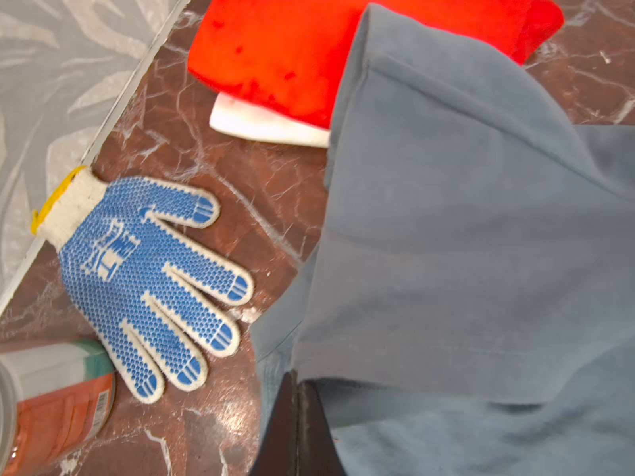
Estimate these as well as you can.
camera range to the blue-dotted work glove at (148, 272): 22.0 centimetres
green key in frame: false
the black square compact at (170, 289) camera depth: not in frame
